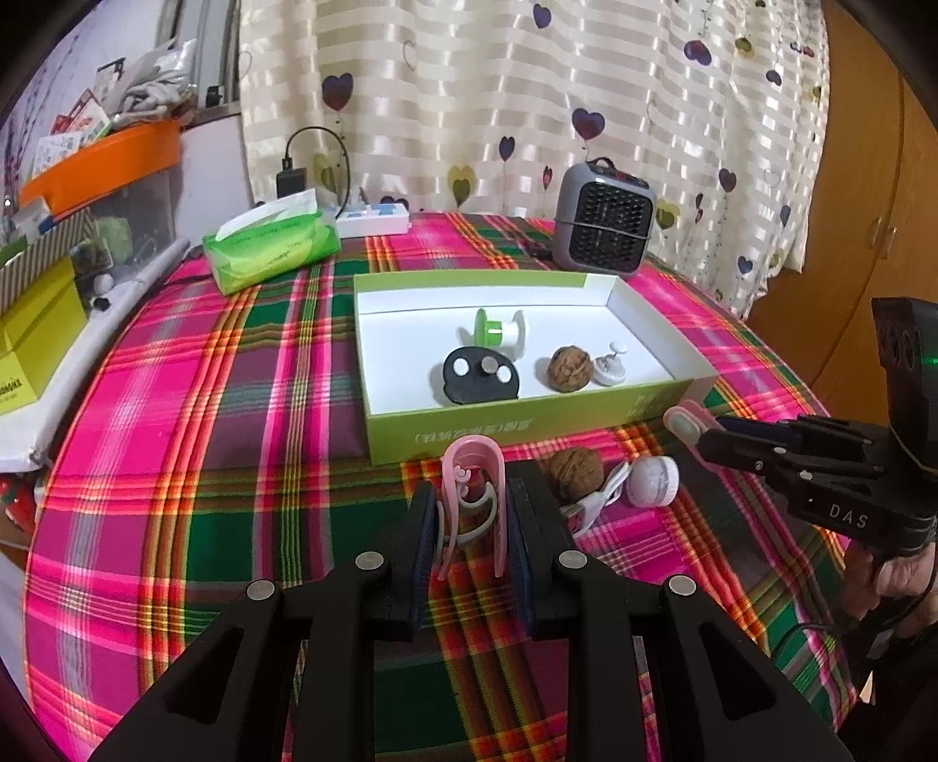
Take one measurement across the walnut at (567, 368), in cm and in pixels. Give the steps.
Physical size ≈ 2.8 cm
Opposite edges: (550, 360), (590, 380)
Apparent size = √((590 − 550)² + (380 − 360)²) = 45 px
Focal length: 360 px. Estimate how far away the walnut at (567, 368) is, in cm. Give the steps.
Distance = focal length × physical size ÷ apparent size = 360 × 2.8 ÷ 45 = 22.4 cm
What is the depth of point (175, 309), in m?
0.26
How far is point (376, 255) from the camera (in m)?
0.36
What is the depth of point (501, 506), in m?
0.11
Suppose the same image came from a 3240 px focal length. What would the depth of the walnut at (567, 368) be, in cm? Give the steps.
Distance = focal length × physical size ÷ apparent size = 3240 × 2.8 ÷ 45 = 201.6 cm
